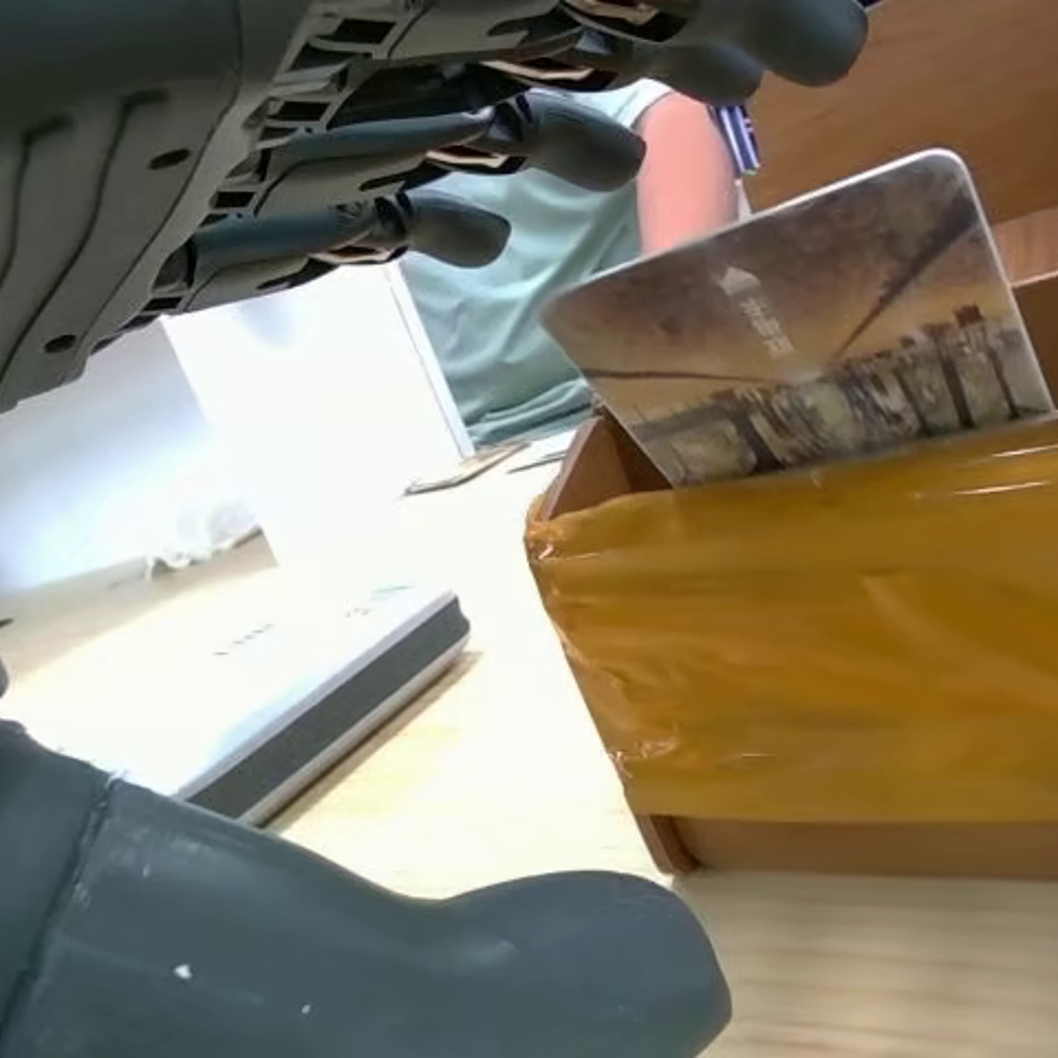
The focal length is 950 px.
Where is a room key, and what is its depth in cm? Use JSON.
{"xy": [799, 316], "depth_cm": 11.0}
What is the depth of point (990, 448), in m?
0.113
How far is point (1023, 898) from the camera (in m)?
0.138
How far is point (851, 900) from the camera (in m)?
0.150
